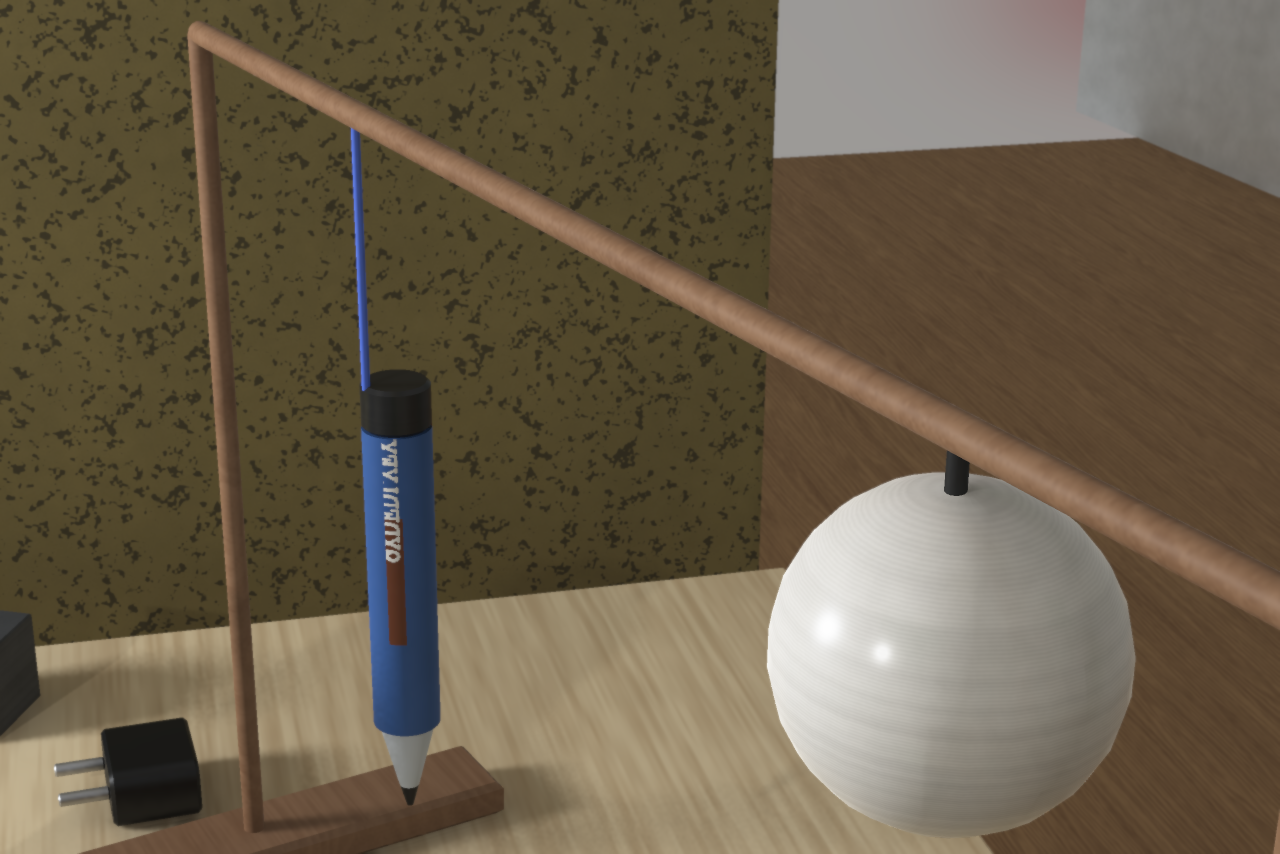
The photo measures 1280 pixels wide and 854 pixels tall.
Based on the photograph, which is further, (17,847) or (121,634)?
(121,634)

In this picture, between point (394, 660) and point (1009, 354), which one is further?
point (1009, 354)

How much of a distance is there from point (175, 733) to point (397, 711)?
0.188 meters

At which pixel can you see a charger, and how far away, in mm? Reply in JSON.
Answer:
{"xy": [142, 772], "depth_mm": 669}

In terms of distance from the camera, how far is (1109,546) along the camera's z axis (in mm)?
3090

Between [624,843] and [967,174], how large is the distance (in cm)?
450.5

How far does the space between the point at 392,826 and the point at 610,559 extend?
0.268 meters

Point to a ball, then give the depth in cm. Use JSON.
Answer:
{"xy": [950, 656], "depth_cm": 28.8}

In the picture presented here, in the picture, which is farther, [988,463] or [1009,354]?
[1009,354]

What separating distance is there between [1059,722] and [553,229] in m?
0.149

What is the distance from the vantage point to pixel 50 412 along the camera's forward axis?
2.708 feet

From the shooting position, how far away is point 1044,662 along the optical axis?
29.0 cm

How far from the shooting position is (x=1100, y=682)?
0.295 meters

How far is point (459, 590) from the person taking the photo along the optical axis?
0.900 m

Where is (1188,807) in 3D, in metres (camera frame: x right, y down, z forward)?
(0.640, 0.444, 2.430)

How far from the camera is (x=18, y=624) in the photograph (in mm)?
732

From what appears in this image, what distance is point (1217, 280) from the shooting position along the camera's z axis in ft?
14.062

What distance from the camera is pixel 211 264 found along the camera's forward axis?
22.88 inches

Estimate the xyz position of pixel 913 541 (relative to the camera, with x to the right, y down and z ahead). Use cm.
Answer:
(3.9, 1.6, 29.6)
